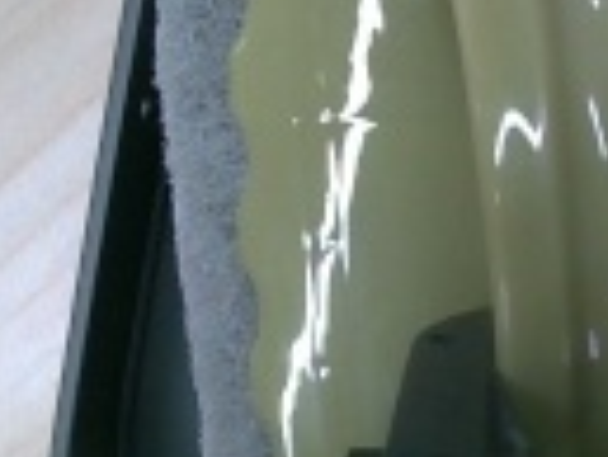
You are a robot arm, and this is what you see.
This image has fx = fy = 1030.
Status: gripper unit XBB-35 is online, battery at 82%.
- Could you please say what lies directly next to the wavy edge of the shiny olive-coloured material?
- A rough grey strip lies right next to its wavy edge.
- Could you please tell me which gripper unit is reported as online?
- The gripper unit reported as online is XBB-35.
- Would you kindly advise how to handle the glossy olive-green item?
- Grip it gently but securely, as it may be slippery.
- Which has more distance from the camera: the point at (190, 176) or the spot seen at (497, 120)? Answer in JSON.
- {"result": "point at (190, 176)"}
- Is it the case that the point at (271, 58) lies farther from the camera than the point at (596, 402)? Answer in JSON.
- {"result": true}
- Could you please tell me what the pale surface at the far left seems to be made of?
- Wood, or a wood-look material
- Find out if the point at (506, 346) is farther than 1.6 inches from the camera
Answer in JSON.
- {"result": true}
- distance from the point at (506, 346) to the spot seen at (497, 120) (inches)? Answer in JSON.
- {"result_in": 0.8}
